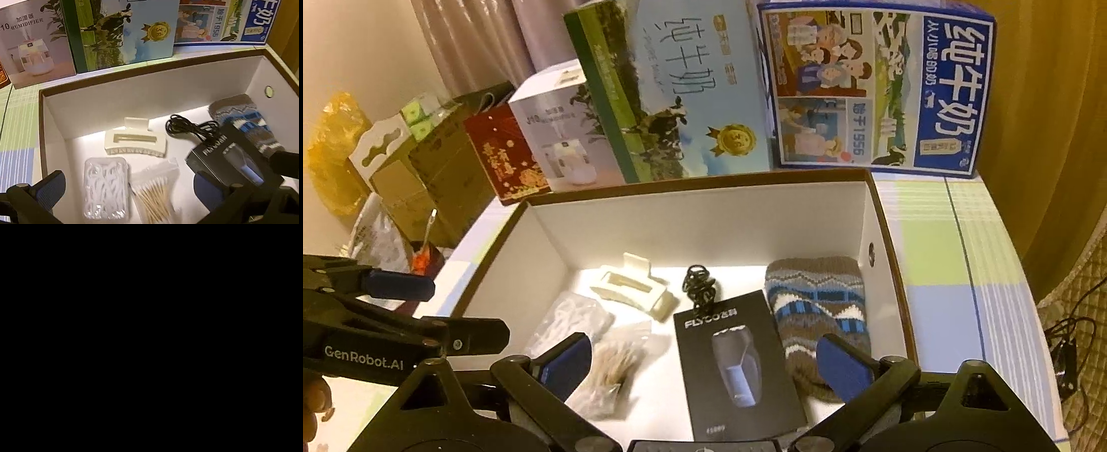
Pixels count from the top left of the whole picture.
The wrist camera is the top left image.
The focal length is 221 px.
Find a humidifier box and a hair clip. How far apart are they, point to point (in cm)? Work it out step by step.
Humidifier box: at (29, 39), depth ~ 32.8 cm
Hair clip: at (136, 141), depth ~ 31.2 cm
Gap in the image plane ~ 24.4 cm
Depth gap = 32.8 - 31.2 = 1.6 cm
Distance = sqrt(gap in the image plane**2 + depth gap**2) = sqrt(24.4**2 + 1.6**2) = 24.5 cm
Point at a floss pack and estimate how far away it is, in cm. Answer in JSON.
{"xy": [106, 188], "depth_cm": 26.7}
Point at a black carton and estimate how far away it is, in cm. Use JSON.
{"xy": [230, 166], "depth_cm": 25.9}
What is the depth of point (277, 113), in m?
0.302
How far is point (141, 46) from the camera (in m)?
0.408
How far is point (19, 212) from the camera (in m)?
0.071
